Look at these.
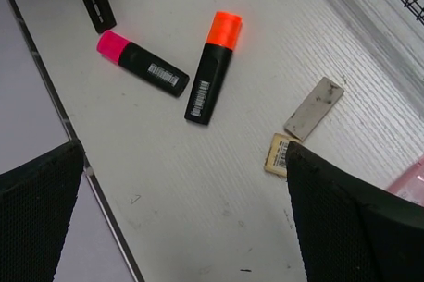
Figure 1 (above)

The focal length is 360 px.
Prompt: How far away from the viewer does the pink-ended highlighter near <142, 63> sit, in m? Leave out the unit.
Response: 0.355

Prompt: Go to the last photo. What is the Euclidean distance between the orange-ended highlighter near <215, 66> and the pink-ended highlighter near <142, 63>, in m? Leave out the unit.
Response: 0.075

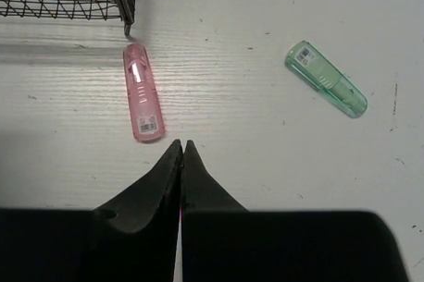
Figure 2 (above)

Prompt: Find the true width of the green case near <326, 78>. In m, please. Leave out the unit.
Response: 0.027

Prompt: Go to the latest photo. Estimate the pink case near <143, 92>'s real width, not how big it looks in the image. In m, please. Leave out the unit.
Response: 0.024

